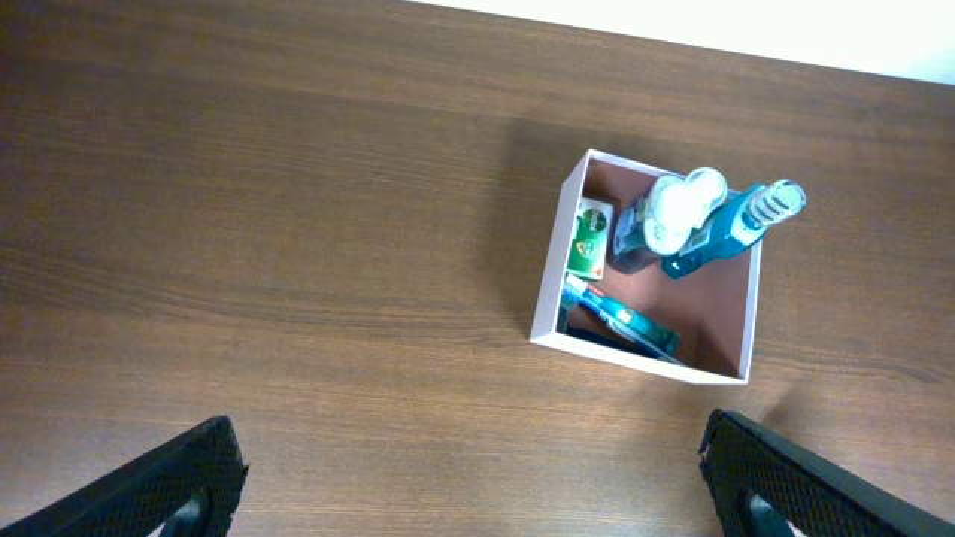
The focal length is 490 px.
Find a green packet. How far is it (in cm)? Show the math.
Location: (594, 211)
Edges: (583, 277), (597, 202)
Size in pixels = √((597 − 583)² + (277 − 202)²) = 76 px
Actual size ≈ 8.8 cm
Depth = focal length × actual size / size in pixels = 490 × 8.8 / 76 = 56.7 cm
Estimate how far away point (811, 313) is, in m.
0.574
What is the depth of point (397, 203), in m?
0.545
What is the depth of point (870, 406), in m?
0.555
